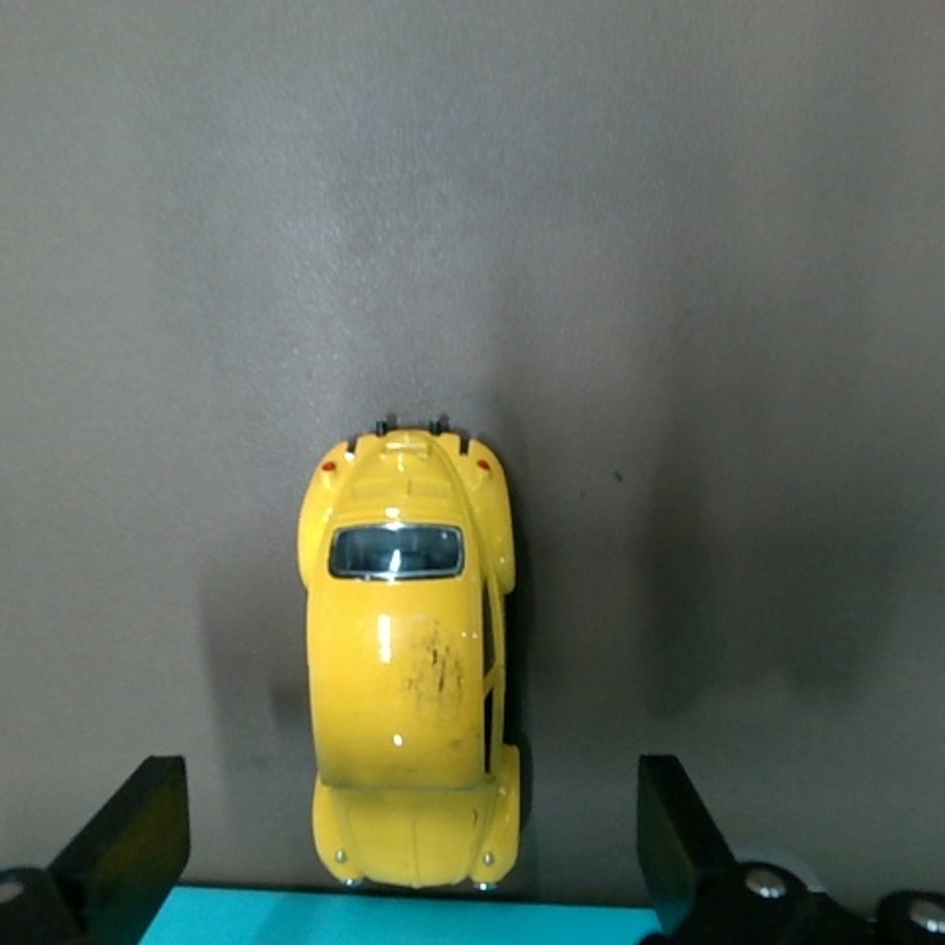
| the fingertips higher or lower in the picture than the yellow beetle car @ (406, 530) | lower |
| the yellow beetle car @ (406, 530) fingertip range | 2.1 in |
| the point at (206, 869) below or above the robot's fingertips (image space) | below |
